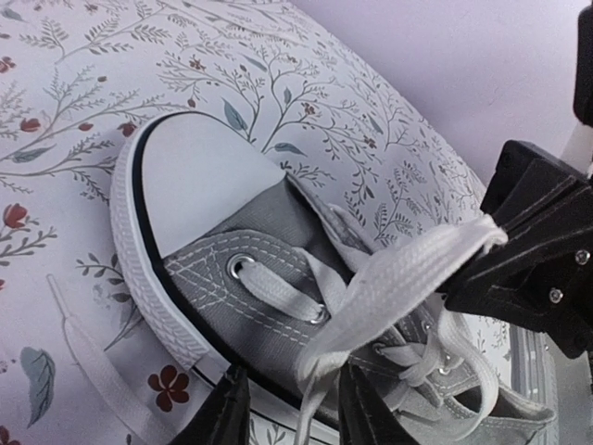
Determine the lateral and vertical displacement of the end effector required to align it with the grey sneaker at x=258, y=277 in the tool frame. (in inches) 0.5 left / 1.0 up
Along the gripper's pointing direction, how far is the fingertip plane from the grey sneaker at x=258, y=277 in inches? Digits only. 0.8
